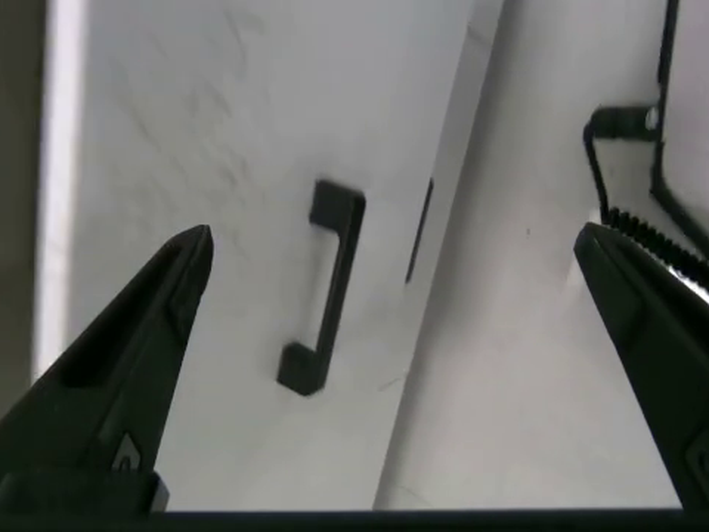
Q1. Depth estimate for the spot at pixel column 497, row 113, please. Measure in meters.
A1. Roughly 0.501 m

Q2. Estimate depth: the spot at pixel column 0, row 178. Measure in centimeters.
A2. Roughly 18.7 cm

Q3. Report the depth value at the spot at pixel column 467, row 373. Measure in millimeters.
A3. Roughly 640 mm

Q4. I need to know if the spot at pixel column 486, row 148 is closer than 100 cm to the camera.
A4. Yes

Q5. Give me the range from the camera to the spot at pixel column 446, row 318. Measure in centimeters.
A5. Roughly 55.3 cm

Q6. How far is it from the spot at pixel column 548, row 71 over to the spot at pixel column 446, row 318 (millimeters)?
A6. Roughly 295 mm

